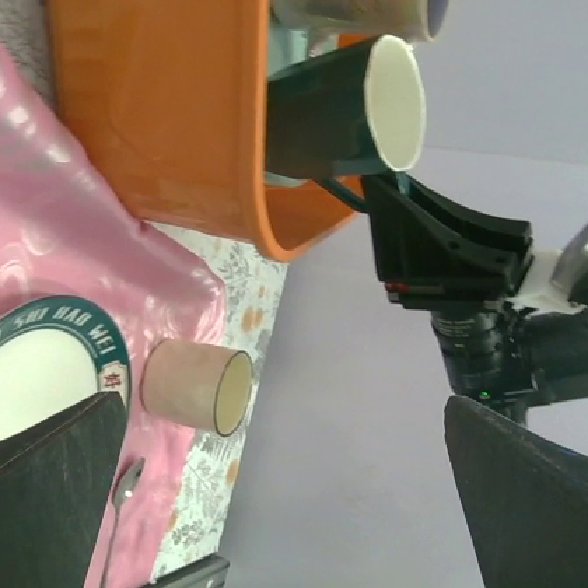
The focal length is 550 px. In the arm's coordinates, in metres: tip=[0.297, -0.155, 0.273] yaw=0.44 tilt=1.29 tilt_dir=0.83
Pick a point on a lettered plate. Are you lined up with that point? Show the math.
Lettered plate: pixel (56, 350)
Spot straight below the gripper: left of the image
Gap right in the image ≈ 0.169 m
Gap up in the image ≈ -0.117 m
Image right, in the arm's axes = (cos(yaw), sin(yaw)) = (cos(0.44), sin(0.44)) = (0.905, 0.426)
Image up, in the arm's axes = (-sin(yaw), cos(yaw)) = (-0.426, 0.905)
Move = gap right · image right + gap up · image up = 0.169 · (0.905, 0.426) + (-0.117) · (-0.426, 0.905) = (0.203, -0.034) m
Goal = tip + move = (0.297, -0.155) + (0.203, -0.034) = (0.500, -0.189) m
Distance to move = √(0.203² + (-0.034)²) = 0.206 m
Lined up (within 0.02 m)? 0.206 ≥ 0.02, so no
